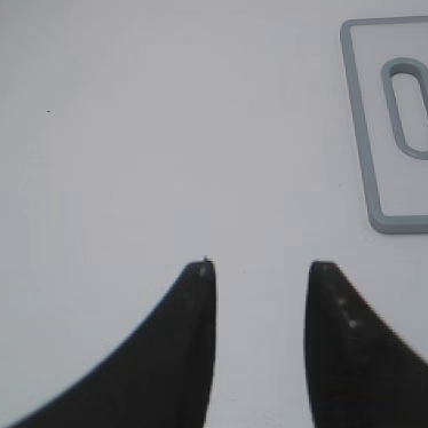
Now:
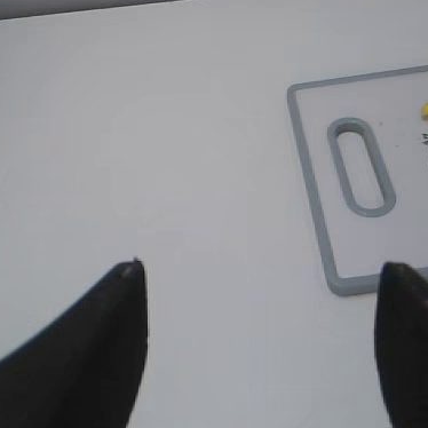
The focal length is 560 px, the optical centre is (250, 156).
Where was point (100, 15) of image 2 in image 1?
out of view
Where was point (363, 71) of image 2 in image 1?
[425, 13]
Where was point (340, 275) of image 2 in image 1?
[385, 213]
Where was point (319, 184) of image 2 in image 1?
[369, 122]
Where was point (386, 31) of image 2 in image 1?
out of view
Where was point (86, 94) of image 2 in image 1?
[134, 11]
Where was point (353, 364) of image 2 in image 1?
[389, 301]
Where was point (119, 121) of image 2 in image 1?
[166, 42]
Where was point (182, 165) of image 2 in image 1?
[227, 90]
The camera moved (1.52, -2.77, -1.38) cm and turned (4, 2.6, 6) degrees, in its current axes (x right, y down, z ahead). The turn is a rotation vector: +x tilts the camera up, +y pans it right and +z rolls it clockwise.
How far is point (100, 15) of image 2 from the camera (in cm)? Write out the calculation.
Match in image 1: out of view, so can't triangulate
Depth ≈ 69.0 cm
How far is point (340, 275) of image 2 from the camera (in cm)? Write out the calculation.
Match in image 1: (385, 213)
Lens distortion: small
Without the rotation = (385, 213) rotated by (-4, -2.6, -6) degrees = (367, 239)
Shift in y = 239 - 275 = -36 px
Pixels from centre = 239 - 156 = 83 px
Depth = (focal length · move down - pixels from centre · move ahead) / shift = (560 · (-2.77) - 83 · (-1.38)) / (-36) = (-1551.2 - (-114.54)) / (-36) = -1436.66 / (-36) = 39.9 cm
